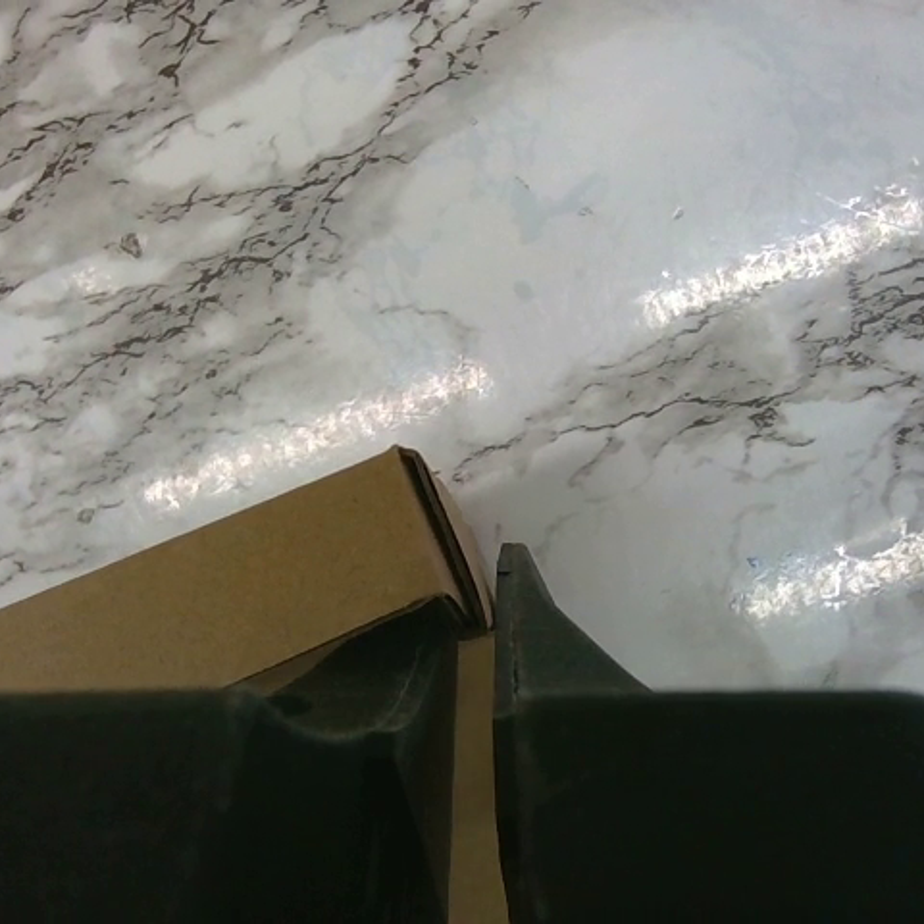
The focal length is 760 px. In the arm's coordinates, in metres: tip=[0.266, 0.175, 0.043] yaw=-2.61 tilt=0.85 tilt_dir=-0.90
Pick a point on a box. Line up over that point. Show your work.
Box: pixel (241, 601)
Going straight down, the gripper lands at: (507, 545)
Error right in the image ≈ -0.021 m
Error up in the image ≈ 0.003 m
Image right, in the arm's axes = (cos(yaw), sin(yaw)) = (cos(-2.61), sin(-2.61)) = (-0.862, -0.507)
Image up, in the arm's axes = (-sin(yaw), cos(yaw)) = (0.507, -0.862)
Move = error right * image right + error up * image up = -0.021 * (-0.862, -0.507) + 0.003 * (0.507, -0.862) = (0.020, 0.008) m
New position = tip + move = (0.266, 0.175) + (0.020, 0.008) = (0.286, 0.183) m
Distance to move = sqrt(0.020^2 + 0.008^2) = 0.022 m
Lined up already (within 0.02 m)? 0.022 >= 0.02, so no
